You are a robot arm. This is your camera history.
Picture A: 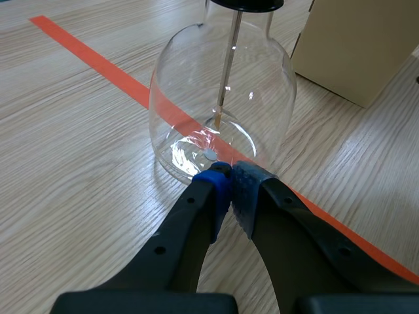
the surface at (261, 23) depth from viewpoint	118 millimetres
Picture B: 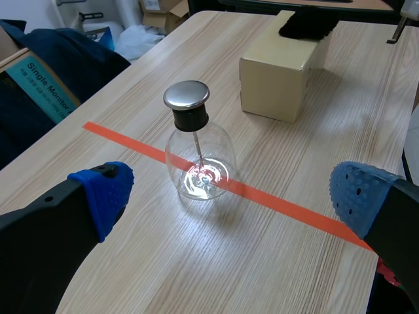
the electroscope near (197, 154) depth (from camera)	309 millimetres
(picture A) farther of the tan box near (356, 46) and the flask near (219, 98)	the tan box
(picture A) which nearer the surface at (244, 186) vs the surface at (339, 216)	the surface at (244, 186)
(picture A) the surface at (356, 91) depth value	260 millimetres
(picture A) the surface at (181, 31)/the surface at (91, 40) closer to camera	the surface at (181, 31)
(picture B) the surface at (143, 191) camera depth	392 millimetres
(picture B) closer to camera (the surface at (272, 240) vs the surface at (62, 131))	the surface at (272, 240)
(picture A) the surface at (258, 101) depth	141 millimetres
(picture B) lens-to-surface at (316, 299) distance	270 millimetres
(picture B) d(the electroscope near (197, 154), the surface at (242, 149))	125 millimetres
